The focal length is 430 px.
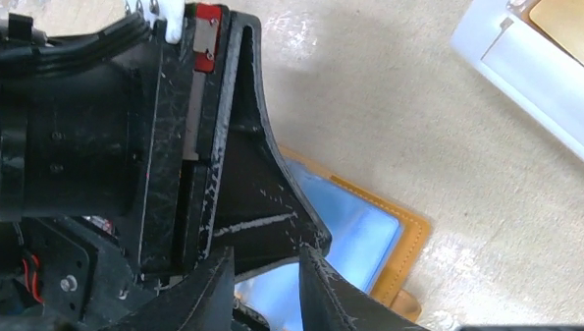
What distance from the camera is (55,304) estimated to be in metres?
0.347

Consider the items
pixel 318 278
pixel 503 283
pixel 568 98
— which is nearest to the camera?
pixel 318 278

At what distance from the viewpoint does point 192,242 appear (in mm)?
146

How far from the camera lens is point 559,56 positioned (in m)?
0.152

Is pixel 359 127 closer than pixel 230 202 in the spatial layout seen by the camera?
No

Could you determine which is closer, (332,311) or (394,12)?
(332,311)

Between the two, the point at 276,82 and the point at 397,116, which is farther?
the point at 276,82

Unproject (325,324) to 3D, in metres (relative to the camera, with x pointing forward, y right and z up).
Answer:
(0.081, 0.006, -0.031)

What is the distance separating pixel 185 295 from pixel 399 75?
16.6 centimetres

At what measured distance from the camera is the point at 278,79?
0.812ft

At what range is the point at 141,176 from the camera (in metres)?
0.130

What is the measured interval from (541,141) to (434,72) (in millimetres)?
57

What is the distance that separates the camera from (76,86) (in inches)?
4.87

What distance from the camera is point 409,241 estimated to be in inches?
8.80

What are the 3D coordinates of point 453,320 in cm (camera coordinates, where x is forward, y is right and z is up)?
(22.1, 8.4, -8.1)

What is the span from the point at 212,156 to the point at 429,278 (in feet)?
0.466

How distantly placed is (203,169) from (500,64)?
119mm

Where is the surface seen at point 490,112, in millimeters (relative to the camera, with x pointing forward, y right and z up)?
(204, 92, 24)

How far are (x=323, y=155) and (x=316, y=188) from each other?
0.020 m

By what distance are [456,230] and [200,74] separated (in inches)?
5.94

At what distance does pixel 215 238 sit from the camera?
0.539 ft

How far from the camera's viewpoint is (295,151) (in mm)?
248

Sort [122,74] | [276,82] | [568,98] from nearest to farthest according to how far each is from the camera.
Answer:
[122,74]
[568,98]
[276,82]
